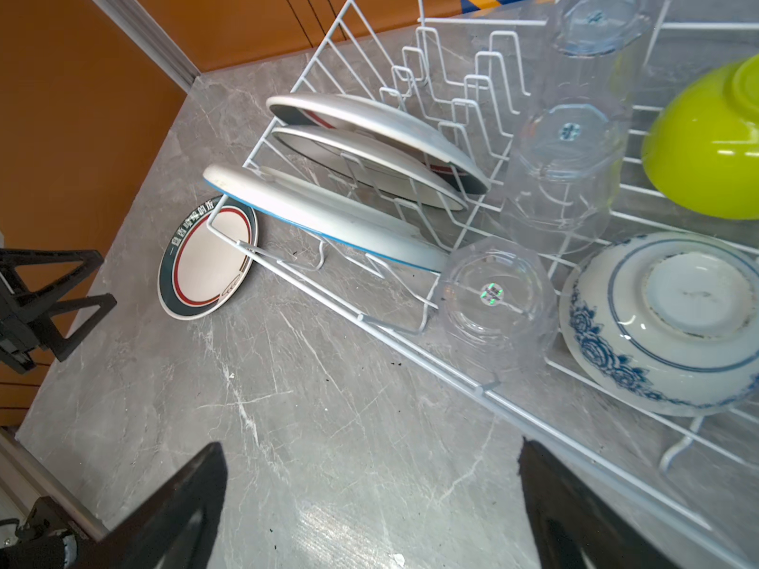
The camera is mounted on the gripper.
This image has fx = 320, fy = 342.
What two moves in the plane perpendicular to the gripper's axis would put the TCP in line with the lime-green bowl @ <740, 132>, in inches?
Go 8.9 in right and 2.9 in up.

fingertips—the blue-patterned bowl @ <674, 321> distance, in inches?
7.5 in, roughly.

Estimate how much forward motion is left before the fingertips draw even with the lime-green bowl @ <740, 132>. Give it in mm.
Around 146 mm forward.

